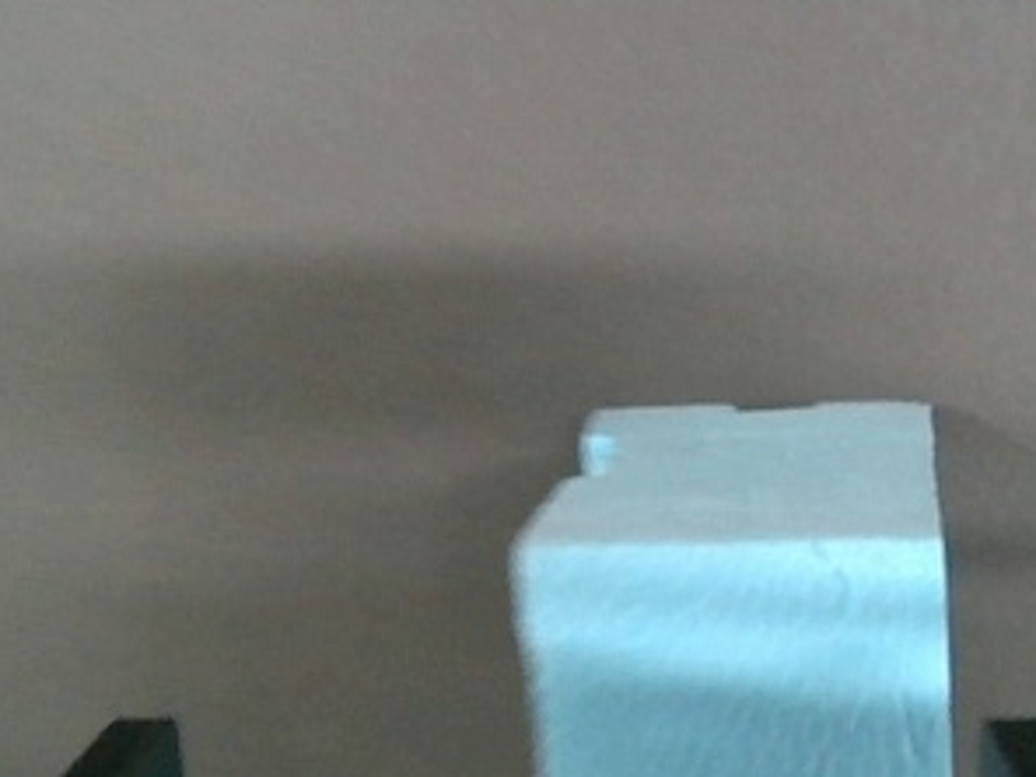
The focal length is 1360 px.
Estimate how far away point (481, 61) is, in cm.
23.0
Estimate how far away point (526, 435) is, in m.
0.243
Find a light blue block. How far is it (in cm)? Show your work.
Location: (729, 589)
Edge pixels: (529, 683), (946, 666)
Apparent span = sqrt((946 - 529)^2 + (683 - 666)^2) = 417 px
Real span ≈ 5.1 cm
Distance = focal length * real span / apparent span = 1360 * 5.1 / 417 = 16.6 cm
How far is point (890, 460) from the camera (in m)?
0.198
